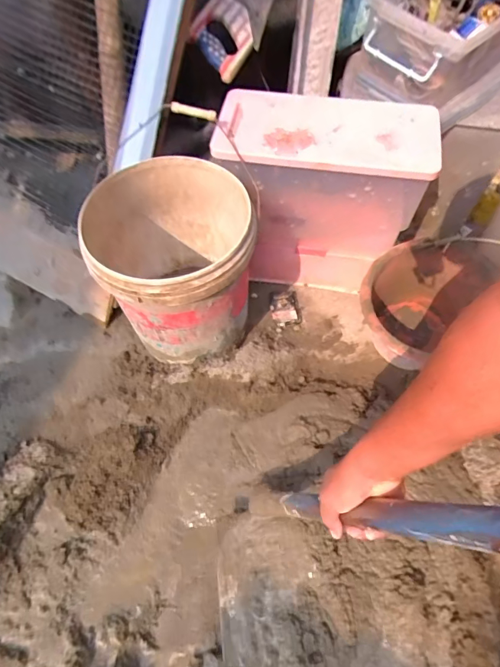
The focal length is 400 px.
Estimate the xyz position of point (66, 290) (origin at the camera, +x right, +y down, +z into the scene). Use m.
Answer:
(-0.464, -0.108, 1.022)

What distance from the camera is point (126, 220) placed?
86.1 centimetres

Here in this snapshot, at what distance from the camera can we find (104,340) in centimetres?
100.3

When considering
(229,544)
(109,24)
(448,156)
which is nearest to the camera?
(229,544)

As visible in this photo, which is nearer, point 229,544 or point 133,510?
point 229,544

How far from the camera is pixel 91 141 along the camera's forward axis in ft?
3.79

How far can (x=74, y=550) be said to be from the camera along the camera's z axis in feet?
2.45

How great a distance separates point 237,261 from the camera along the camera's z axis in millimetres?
681

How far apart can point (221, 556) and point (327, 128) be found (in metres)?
0.79

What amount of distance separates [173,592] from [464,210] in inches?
41.98

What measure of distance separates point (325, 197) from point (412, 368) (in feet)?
1.43

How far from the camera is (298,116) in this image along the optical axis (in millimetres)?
780

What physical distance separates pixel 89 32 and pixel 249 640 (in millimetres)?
1126

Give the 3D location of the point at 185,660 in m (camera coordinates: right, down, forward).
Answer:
(-0.109, 0.551, 0.682)

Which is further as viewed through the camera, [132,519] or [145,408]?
[145,408]

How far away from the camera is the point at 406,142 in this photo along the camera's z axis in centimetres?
73.6

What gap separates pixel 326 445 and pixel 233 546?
9.76 inches

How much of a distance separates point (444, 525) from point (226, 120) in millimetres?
735

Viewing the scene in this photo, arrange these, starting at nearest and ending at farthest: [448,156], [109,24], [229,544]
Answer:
[229,544], [109,24], [448,156]

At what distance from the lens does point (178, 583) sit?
0.74 m

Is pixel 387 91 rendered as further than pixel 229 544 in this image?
Yes

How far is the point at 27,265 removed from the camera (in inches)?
40.88

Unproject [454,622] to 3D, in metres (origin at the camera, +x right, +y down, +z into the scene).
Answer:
(0.310, 0.437, 0.612)
